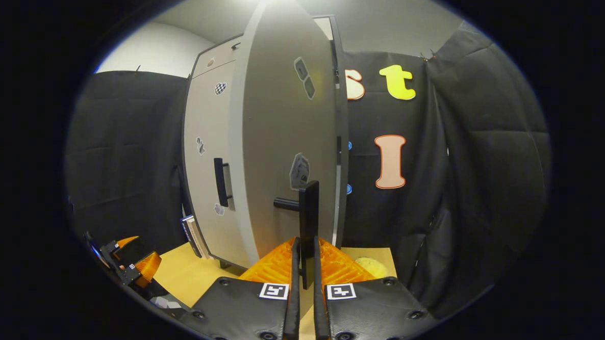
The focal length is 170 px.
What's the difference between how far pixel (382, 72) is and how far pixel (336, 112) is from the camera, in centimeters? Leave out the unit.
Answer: 40
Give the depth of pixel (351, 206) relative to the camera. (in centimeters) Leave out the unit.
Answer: 85
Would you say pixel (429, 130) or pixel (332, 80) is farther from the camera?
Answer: pixel (429, 130)
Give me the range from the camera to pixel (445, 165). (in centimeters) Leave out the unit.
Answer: 62
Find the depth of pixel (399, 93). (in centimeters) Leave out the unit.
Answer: 70
